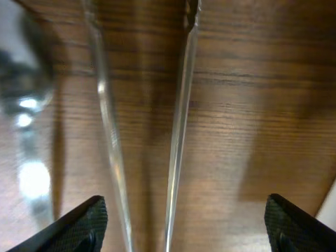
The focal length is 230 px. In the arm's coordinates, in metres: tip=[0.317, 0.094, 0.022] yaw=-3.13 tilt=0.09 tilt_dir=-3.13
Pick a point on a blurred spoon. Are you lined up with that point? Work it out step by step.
Blurred spoon: at (23, 105)
Where the gripper would land: (180, 161)
Gap right in the image ≈ -0.071 m
Gap up in the image ≈ 0.036 m
Image right, in the arm's axes = (cos(yaw), sin(yaw)) = (cos(-3.13), sin(-3.13)) = (-1.000, -0.012)
Image up, in the arm's axes = (-sin(yaw), cos(yaw)) = (0.012, -1.000)
Move = gap right × image right + gap up × image up = -0.071 × (-1.000, -0.012) + 0.036 × (0.012, -1.000) = (0.071, -0.035) m
New position = tip + move = (0.317, 0.094) + (0.071, -0.035) = (0.388, 0.059) m
Distance to move = √(0.071² + (-0.035)²) = 0.079 m
Lined up (within 0.02 m)? 0.079 ≥ 0.02, so no
